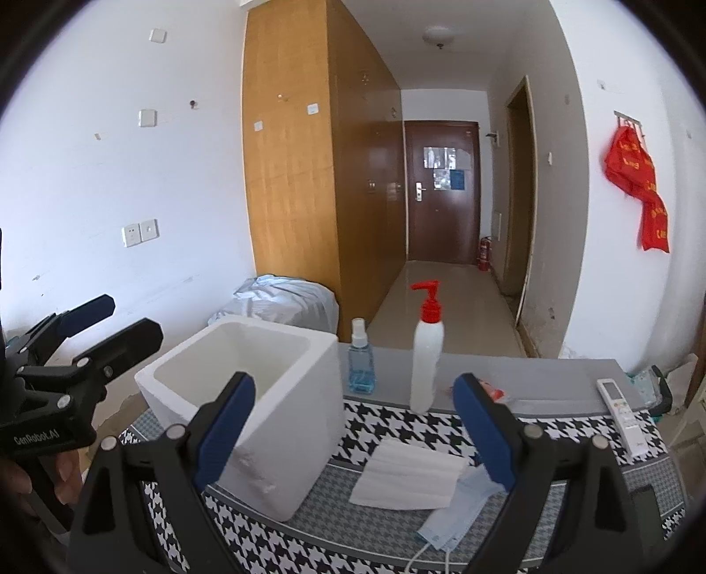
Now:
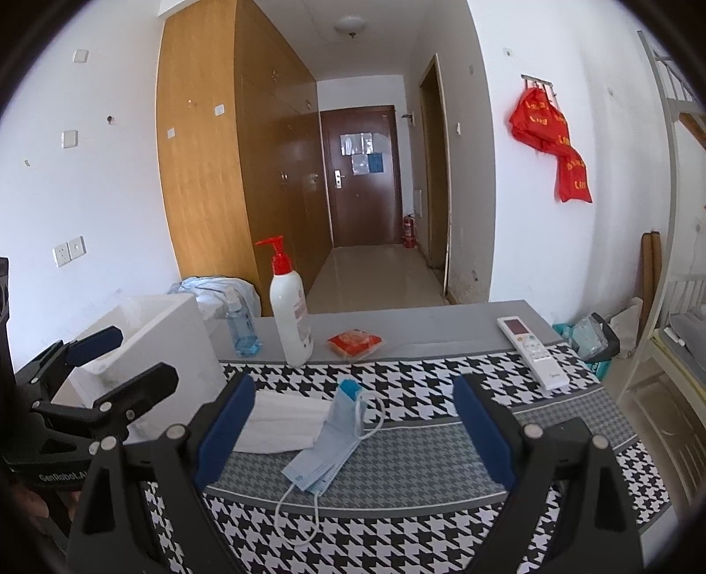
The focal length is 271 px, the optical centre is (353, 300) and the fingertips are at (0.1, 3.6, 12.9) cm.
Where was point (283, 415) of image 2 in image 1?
[415, 470]
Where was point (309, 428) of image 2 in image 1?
[442, 486]
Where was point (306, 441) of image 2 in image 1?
[441, 500]
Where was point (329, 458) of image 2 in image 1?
[461, 517]
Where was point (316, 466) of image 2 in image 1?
[450, 525]
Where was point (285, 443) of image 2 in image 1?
[418, 501]
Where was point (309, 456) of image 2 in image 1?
[444, 516]
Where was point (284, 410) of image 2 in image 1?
[416, 465]
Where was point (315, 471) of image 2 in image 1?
[449, 530]
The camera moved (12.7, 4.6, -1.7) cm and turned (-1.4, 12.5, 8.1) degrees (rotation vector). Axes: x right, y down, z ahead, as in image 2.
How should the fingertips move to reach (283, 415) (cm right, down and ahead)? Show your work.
Match in image 1: (415, 470)
Lens distortion: too large to triangulate
Depth by eye: about 31.2 cm
Right of the camera: about -8.8 cm
Down from the camera: about 14.4 cm
Offset = (right, down, depth) - fingertips = (-8.8, 14.4, 31.2) - (0.1, 3.6, 12.9) = (-8.9, 10.8, 18.3) cm
Between the fingers? no
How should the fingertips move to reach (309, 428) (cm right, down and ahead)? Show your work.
Match in image 1: (442, 486)
Lens distortion: too large to triangulate
Depth by eye: about 28.9 cm
Right of the camera: about -5.2 cm
Down from the camera: about 14.9 cm
Offset = (right, down, depth) - fingertips = (-5.2, 14.9, 28.9) - (0.1, 3.6, 12.9) = (-5.3, 11.3, 16.0) cm
Between the fingers? no
